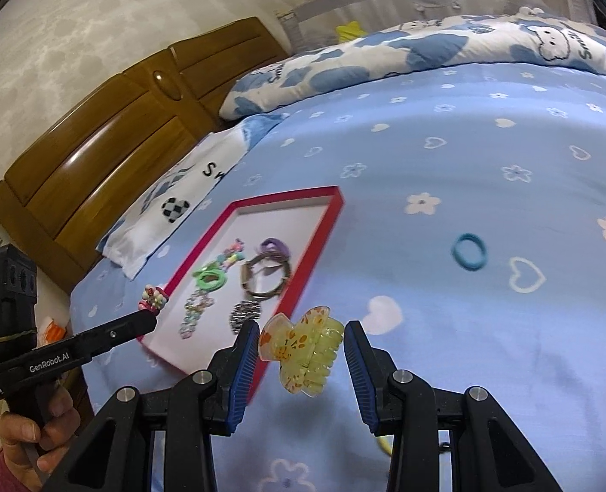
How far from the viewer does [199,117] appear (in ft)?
3.355

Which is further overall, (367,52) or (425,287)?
(367,52)

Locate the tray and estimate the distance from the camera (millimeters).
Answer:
(319,239), 304 millimeters

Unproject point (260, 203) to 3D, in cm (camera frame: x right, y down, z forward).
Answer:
(-7.1, -7.1, 43.4)

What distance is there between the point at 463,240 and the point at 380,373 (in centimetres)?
19.9

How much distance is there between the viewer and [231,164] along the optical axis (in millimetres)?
712

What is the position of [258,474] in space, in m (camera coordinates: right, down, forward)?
(-0.033, 0.172, 0.142)

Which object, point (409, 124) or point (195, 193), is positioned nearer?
point (409, 124)

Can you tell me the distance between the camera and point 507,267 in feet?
0.594

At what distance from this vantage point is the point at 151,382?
261 mm

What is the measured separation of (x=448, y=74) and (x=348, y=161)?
1.671ft

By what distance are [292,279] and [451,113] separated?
0.433 m

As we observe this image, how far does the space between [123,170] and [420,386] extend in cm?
107.6

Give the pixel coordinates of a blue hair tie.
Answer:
(470, 252)

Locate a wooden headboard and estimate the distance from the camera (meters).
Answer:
[122, 144], 0.787 meters

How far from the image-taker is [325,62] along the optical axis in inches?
32.79

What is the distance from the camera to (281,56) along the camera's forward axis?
136.1cm

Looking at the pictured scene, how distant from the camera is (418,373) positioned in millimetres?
162

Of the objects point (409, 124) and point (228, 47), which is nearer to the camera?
point (409, 124)

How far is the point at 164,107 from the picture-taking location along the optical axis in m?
0.899
